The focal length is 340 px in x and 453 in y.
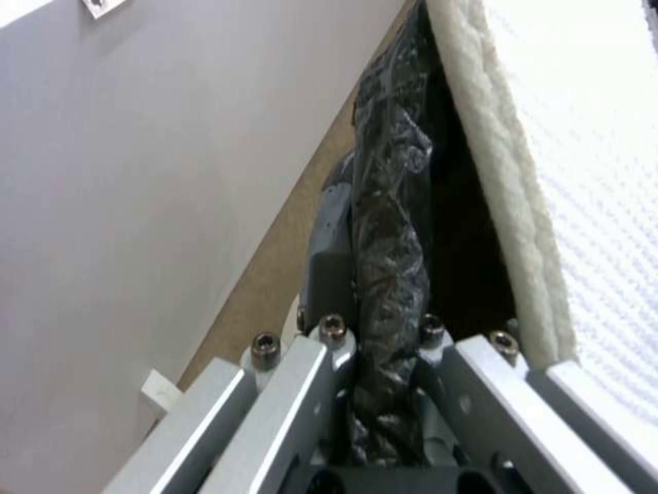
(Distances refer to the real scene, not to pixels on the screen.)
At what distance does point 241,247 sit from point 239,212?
0.205 ft

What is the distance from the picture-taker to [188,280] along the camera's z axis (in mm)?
430

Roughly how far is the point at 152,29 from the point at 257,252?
1.295 feet

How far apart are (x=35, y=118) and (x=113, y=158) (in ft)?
0.20

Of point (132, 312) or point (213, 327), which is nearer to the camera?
point (132, 312)

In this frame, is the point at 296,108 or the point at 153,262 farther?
the point at 296,108

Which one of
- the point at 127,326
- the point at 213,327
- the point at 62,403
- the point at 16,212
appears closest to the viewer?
the point at 16,212

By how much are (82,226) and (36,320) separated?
0.194 ft

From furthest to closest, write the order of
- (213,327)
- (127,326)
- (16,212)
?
(213,327) > (127,326) > (16,212)

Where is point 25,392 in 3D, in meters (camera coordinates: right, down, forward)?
(-0.232, 0.084, 0.257)

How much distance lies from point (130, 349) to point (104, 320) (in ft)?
0.20

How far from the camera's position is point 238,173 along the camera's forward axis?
0.46 metres

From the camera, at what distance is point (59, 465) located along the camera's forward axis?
1.043 ft

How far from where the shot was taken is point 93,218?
0.858ft

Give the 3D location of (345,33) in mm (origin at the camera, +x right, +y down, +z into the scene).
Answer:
(37, -332, 695)

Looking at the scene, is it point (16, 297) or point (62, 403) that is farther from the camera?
point (62, 403)

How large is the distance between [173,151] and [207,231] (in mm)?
123

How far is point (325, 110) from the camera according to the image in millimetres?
740

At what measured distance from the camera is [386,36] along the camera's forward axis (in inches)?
41.31

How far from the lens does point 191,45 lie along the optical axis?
29.9 centimetres

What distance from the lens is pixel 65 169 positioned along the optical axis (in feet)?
0.74

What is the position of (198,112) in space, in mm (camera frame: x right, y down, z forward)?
(-131, -102, 339)

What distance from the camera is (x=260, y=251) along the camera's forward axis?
63.0 cm
